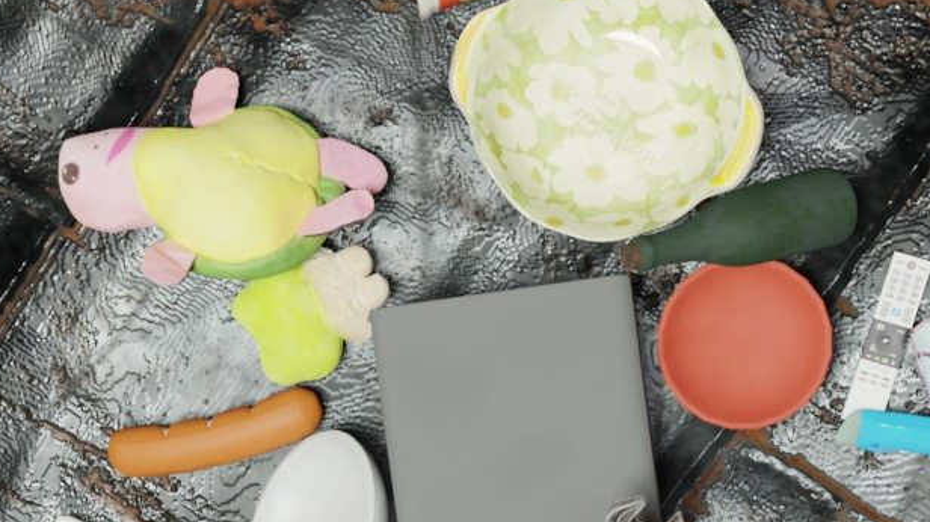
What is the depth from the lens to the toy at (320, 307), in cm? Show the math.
Edges: (259, 355), (389, 284)
Actual size parallel to the image plane ≈ 10.8 cm
Size in the image = √((389 − 259)² + (355 − 284)²) = 148 px
Focal length ≈ 1390 px
Depth = focal length × actual size ÷ size in the image = 1390 × 10.8 ÷ 148 = 101.4 cm
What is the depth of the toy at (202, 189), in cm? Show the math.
Edges: (58, 175), (388, 175)
Actual size parallel to the image plane ≈ 23.4 cm
Size in the image = 388 − 58 = 330 px
Depth = focal length × actual size ÷ size in the image = 1390 × 23.4 ÷ 330 = 98.6 cm
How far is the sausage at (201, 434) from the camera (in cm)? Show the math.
Edges: (109, 461), (322, 409)
Actual size parallel to the image plane ≈ 16.3 cm
Size in the image = √((322 − 109)² + (461 − 409)²) = 219 px
Depth = focal length × actual size ÷ size in the image = 1390 × 16.3 ÷ 219 = 103.5 cm
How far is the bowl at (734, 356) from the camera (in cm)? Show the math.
Edges: (656, 346), (833, 345)
Actual size parallel to the image plane ≈ 12.6 cm
Size in the image = √((833 − 656)² + (346 − 345)²) = 177 px
Depth = focal length × actual size ÷ size in the image = 1390 × 12.6 ÷ 177 = 98.9 cm
